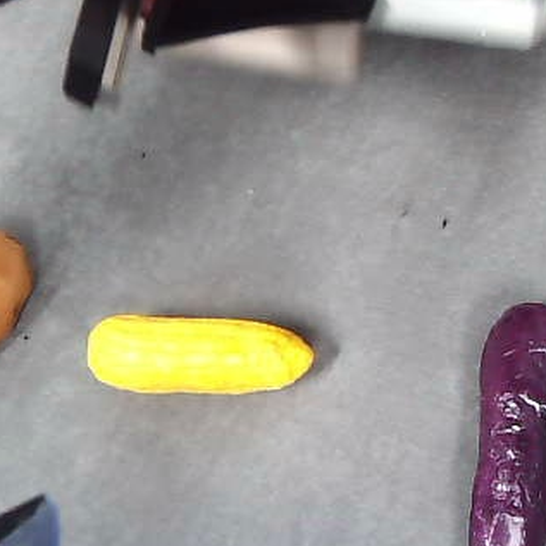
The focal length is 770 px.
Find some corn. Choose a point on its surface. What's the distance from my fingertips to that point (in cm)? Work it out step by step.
Where the fingertips would meet: pixel (335, 514), depth ≈ 13.4 cm
Corn: pixel (198, 355), depth ≈ 40.2 cm
Ahead = object depth − fingertip depth = 40.2 − 13.4 = 26.8 cm
Right of the fingertips ≈ -7.1 cm
Down from the fingertips ≈ -3.1 cm
Straight-line distance = √(ahead² + right² + down²) = √(26.8² + (-7.1)² + (-3.1)²) = 27.9 cm
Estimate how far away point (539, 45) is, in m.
0.422
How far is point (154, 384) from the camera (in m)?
0.421
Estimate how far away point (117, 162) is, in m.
0.514
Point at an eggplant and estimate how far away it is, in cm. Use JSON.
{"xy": [521, 472], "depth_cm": 32.9}
